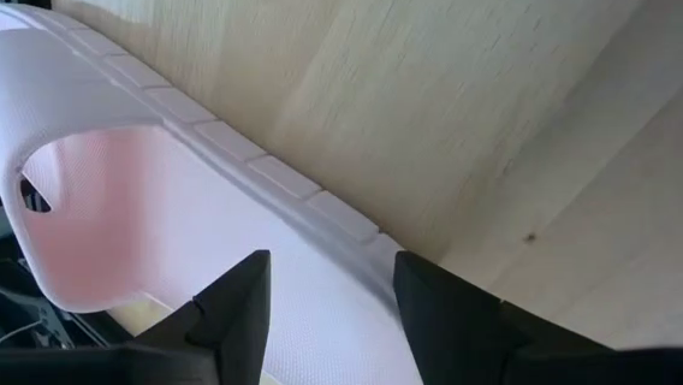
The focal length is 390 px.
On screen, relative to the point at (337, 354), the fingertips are higher.
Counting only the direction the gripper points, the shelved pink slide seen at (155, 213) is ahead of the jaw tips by 117 millimeters.
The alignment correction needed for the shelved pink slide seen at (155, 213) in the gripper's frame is 96 millimeters left and 28 millimeters down.
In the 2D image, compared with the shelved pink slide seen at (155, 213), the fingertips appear lower.
